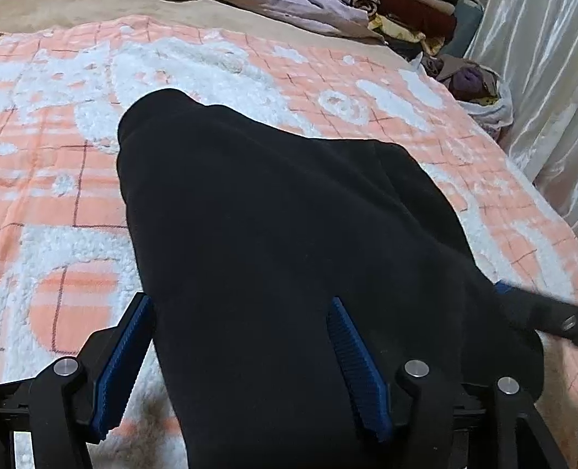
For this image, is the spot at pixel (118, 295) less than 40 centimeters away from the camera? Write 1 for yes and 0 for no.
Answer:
1
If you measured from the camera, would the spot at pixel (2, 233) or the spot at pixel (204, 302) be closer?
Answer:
the spot at pixel (204, 302)
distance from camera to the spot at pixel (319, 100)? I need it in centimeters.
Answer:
about 38.0 centimeters
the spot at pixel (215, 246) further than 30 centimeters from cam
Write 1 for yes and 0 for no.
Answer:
0
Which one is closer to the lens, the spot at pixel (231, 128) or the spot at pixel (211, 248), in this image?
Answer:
the spot at pixel (211, 248)
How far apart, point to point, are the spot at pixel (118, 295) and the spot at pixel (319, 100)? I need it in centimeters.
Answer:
about 32.0 centimeters
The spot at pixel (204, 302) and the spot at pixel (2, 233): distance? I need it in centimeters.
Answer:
about 14.0 centimeters
